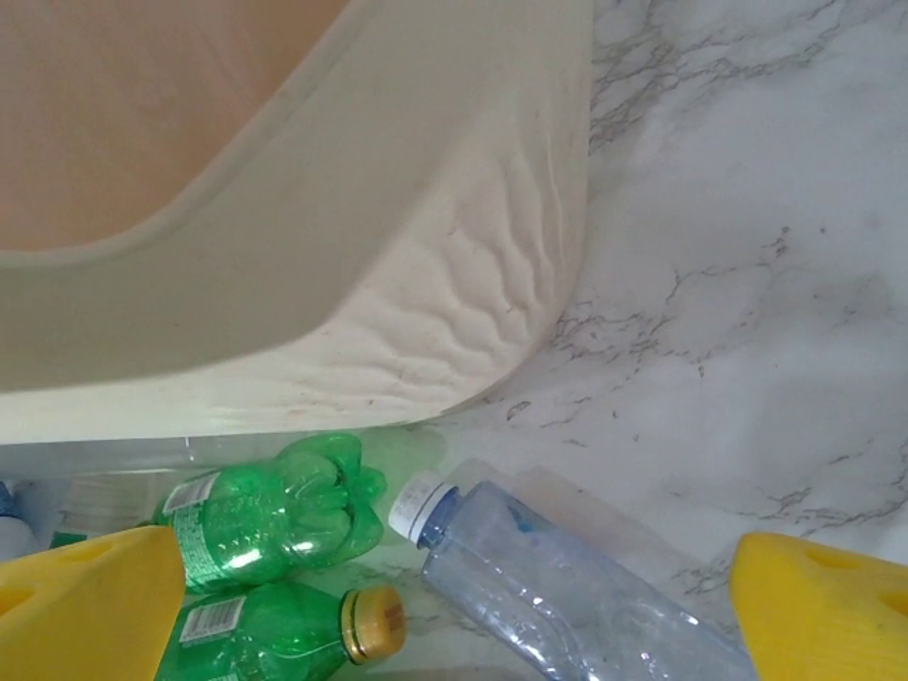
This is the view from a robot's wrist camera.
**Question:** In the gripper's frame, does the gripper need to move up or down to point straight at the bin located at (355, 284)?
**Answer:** up

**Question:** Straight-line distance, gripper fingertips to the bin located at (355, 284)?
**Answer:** 5.0 cm

